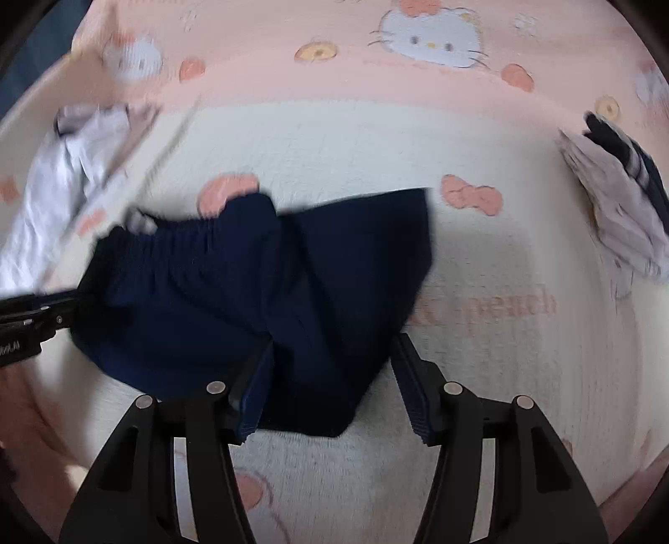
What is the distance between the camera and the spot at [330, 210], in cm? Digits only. 13.1
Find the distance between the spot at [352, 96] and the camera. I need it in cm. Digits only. 22.8
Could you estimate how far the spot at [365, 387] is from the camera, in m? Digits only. 0.111
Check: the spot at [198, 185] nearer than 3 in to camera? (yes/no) no
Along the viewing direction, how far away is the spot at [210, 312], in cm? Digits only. 12.2
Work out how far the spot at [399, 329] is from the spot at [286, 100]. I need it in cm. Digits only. 26.3
